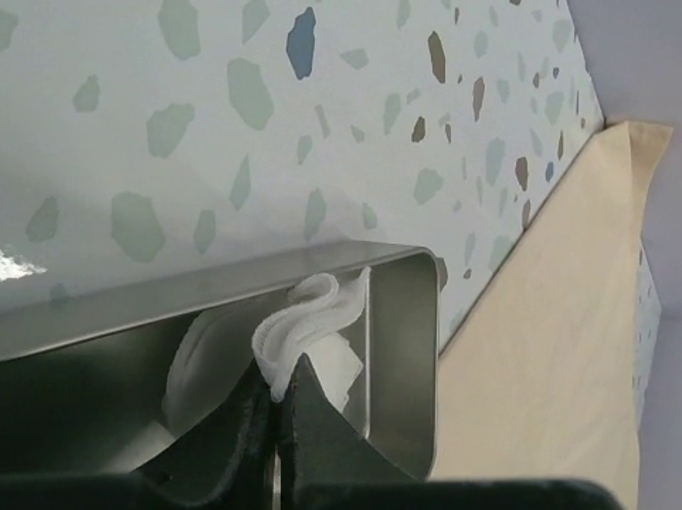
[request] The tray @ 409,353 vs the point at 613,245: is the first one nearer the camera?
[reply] Yep
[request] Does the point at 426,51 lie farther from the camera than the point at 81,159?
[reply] Yep
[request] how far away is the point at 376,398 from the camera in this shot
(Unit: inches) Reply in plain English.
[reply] Along the camera's viewing axis, the point at 376,398 is 8.3 inches out.
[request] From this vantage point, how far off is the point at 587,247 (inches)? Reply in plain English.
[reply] Measured from the camera, the point at 587,247 is 16.7 inches away.
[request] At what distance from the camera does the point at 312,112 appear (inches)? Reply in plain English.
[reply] Looking through the camera, the point at 312,112 is about 6.8 inches away.
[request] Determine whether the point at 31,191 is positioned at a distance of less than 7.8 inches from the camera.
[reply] Yep
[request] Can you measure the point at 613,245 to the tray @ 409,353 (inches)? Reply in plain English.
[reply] The point at 613,245 and the tray @ 409,353 sit about 13.7 inches from each other.
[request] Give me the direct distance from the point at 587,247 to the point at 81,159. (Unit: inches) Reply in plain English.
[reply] The point at 81,159 lies at a distance from the point at 587,247 of about 15.4 inches.
